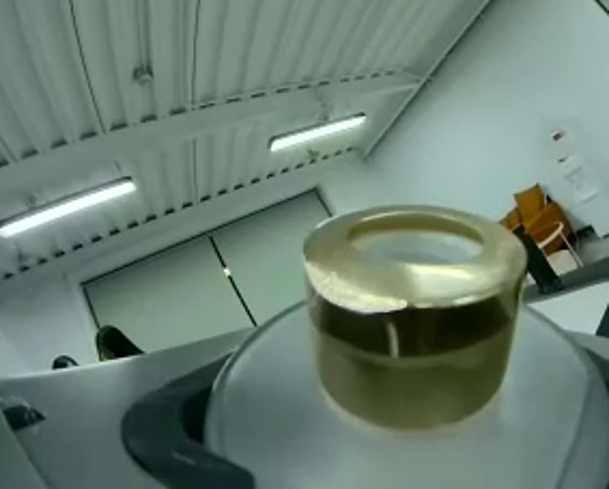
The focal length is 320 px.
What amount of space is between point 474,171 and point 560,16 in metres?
2.18

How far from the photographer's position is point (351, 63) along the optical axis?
10.022ft

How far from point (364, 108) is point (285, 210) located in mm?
1950

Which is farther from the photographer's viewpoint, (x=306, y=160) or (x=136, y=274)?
(x=306, y=160)

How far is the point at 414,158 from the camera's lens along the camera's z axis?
4542mm

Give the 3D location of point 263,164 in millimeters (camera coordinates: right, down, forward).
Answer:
(-582, -1060, 4469)

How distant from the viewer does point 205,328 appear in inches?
172.83

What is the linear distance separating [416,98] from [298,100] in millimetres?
1977

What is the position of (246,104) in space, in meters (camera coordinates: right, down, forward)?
(-0.585, -1.251, 2.901)

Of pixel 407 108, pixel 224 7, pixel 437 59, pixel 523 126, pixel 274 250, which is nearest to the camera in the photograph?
pixel 224 7

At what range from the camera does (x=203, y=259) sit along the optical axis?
15.148 ft

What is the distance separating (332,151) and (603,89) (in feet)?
13.08

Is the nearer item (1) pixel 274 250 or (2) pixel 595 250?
(2) pixel 595 250

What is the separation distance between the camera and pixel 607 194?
211.2cm

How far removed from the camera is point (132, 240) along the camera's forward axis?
4.33 m

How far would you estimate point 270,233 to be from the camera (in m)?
4.95

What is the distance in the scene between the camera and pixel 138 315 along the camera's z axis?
4235 millimetres
